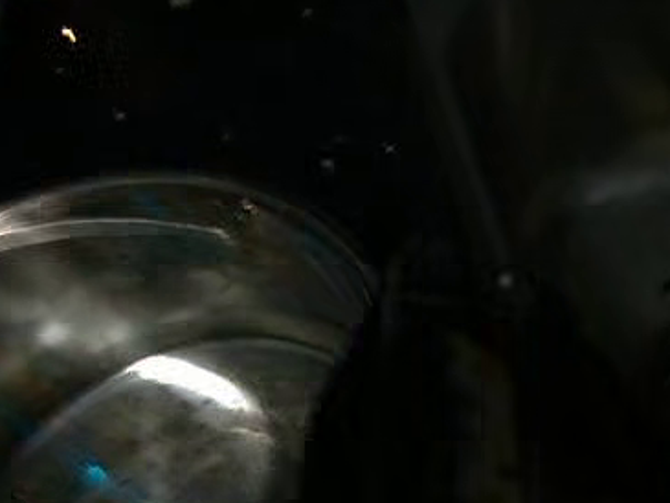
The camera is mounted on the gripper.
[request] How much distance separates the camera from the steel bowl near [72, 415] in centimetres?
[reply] 19.5 cm
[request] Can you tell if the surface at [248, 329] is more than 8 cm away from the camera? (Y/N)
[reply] Y
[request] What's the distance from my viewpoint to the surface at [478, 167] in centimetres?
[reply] 31.1 cm
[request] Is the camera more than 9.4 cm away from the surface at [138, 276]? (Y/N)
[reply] Y
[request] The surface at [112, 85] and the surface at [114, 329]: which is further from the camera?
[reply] the surface at [112, 85]
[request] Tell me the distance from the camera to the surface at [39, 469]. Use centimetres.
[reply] 19.2 cm
